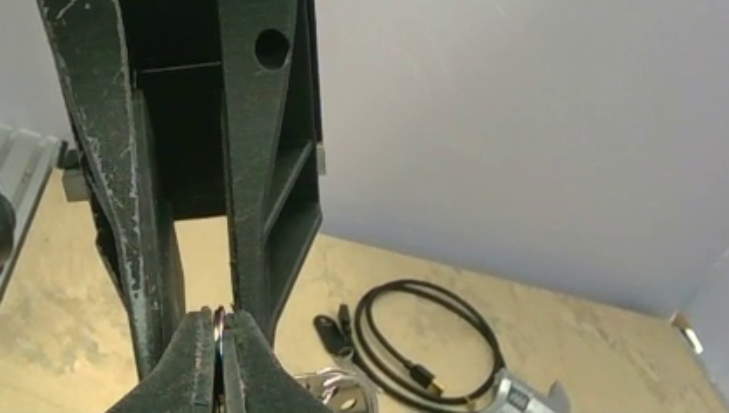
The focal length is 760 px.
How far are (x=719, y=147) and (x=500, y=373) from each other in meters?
0.35

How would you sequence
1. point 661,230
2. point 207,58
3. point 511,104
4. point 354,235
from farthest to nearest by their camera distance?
1. point 661,230
2. point 354,235
3. point 511,104
4. point 207,58

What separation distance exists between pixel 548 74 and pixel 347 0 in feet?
0.70

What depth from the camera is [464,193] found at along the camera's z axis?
0.84 metres

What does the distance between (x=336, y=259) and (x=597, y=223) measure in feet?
0.98

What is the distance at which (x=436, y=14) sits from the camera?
71.7 cm

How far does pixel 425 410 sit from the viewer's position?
2.153 feet

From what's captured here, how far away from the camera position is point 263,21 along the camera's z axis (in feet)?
0.56

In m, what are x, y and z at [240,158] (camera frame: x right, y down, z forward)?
(-0.028, -0.011, 0.170)

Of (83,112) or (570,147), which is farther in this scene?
(570,147)

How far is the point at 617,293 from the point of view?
0.95 metres

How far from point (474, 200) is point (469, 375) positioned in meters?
0.20

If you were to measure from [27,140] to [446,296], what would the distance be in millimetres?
454

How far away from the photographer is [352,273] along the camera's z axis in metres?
0.77

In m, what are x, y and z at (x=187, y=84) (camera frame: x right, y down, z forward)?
(-0.045, -0.031, 0.188)

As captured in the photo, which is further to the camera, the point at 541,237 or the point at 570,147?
the point at 541,237

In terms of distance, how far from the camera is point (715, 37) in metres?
0.78

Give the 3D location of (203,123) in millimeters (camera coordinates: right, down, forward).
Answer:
(-43, -22, 195)

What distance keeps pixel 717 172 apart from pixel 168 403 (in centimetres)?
87.2

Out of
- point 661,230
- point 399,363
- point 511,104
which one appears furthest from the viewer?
point 661,230

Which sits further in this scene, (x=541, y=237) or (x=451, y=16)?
(x=541, y=237)

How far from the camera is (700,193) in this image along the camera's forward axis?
88.2 cm

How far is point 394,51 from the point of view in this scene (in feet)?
2.40
